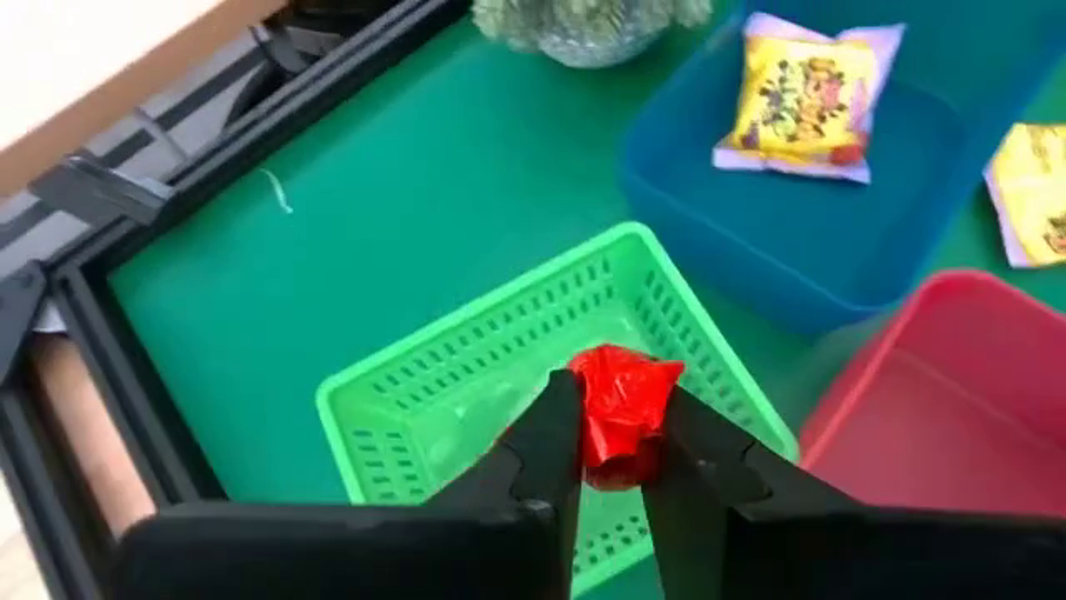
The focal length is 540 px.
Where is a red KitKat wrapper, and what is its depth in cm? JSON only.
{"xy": [630, 382], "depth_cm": 9.0}
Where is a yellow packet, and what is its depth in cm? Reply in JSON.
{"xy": [1026, 167], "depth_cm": 26.3}
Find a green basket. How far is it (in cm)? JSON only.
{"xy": [420, 405], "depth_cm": 25.8}
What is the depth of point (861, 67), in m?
0.26
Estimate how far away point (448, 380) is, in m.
0.25
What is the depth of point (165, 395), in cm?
28.2
